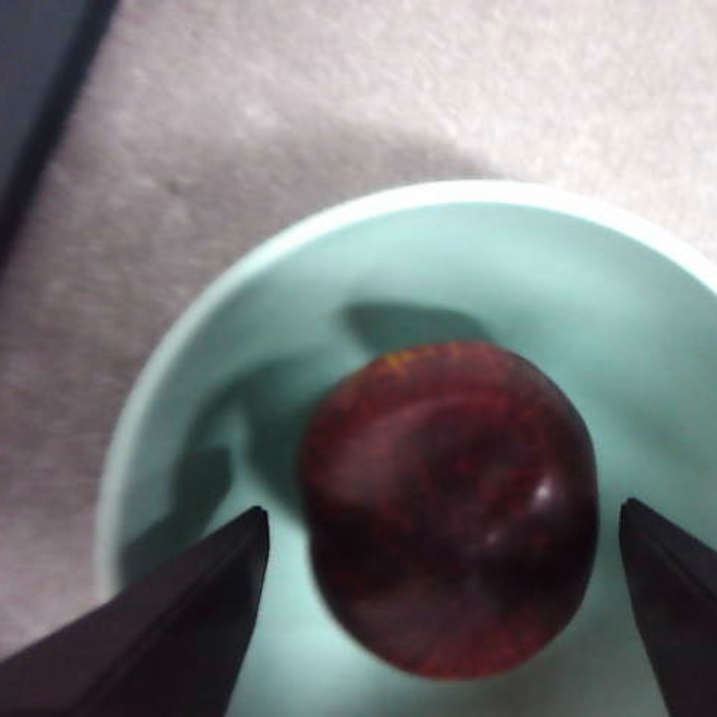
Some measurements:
- How far apart are the fingertips and the plum at column 450, row 510? In cm, please. Round it. Reply in plain English.
- Looks like 2 cm.
